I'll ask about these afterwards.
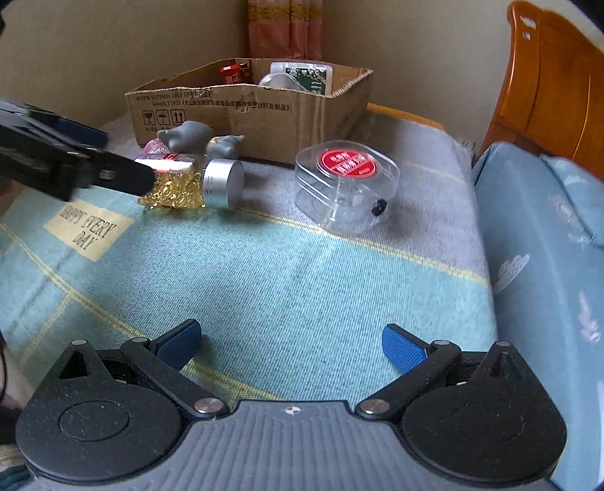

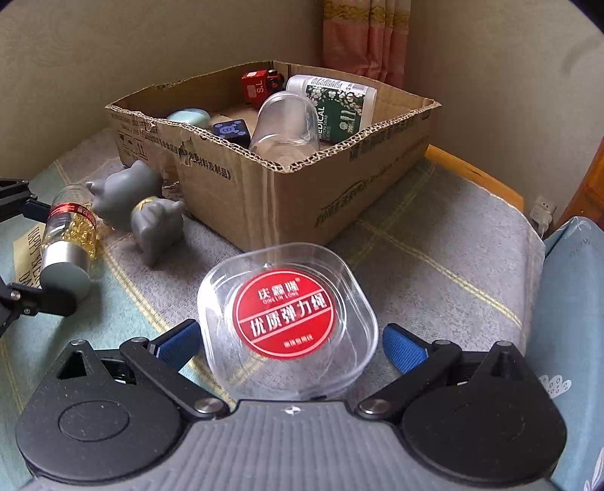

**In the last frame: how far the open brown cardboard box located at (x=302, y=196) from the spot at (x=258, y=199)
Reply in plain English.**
Straight line: 2.1 cm.

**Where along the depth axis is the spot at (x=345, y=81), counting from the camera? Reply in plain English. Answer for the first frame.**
Around 37.9 cm.

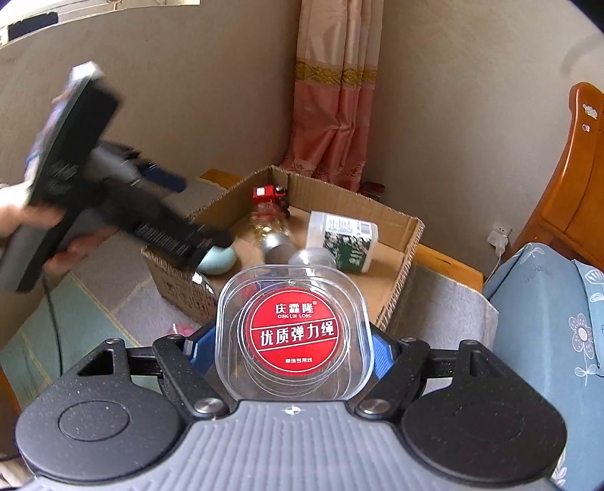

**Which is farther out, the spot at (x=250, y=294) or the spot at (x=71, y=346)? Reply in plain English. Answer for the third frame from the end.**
The spot at (x=250, y=294) is more distant.

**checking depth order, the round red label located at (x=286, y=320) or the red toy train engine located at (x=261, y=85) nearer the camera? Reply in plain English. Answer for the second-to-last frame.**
The round red label is nearer.

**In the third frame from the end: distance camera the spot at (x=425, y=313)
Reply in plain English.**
Depth: 16.4 cm.

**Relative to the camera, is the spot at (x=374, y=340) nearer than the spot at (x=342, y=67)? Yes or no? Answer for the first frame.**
Yes

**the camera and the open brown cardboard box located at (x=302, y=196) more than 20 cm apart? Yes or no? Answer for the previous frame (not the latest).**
No

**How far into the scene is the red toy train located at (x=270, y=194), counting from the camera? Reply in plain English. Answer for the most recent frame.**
Looks like 37.9 cm.

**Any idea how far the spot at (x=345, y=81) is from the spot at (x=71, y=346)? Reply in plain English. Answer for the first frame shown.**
I'd say 46.8 cm.

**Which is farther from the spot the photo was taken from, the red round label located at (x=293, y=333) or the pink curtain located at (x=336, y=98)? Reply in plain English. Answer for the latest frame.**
The farther one is the pink curtain.

